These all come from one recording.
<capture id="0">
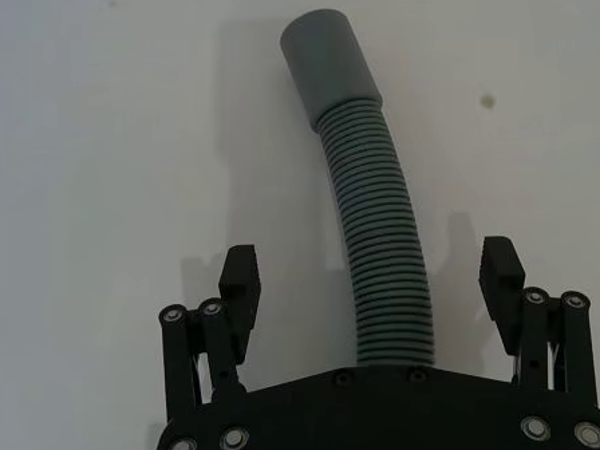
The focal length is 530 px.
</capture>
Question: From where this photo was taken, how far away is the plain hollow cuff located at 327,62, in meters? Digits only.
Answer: 0.172

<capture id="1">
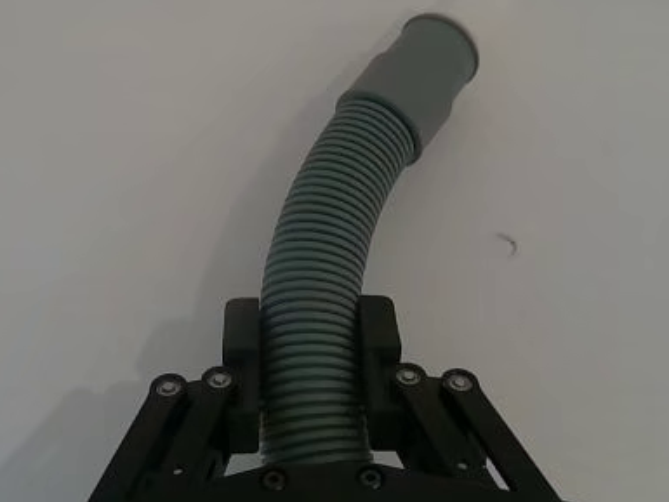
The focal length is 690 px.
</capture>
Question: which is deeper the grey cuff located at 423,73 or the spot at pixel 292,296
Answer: grey cuff located at 423,73

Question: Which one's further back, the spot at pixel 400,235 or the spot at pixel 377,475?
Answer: spot at pixel 400,235

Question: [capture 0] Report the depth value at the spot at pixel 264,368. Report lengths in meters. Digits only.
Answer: 0.179

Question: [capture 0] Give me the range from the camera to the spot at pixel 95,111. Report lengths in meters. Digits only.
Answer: 0.209

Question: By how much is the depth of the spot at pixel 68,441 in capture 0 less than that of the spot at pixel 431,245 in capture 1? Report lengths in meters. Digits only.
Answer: 0.030

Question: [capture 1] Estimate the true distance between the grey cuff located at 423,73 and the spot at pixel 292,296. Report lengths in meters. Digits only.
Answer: 0.074

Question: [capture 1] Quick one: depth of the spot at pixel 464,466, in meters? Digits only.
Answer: 0.121

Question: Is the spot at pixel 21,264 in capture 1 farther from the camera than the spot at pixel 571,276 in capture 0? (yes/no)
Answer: Yes

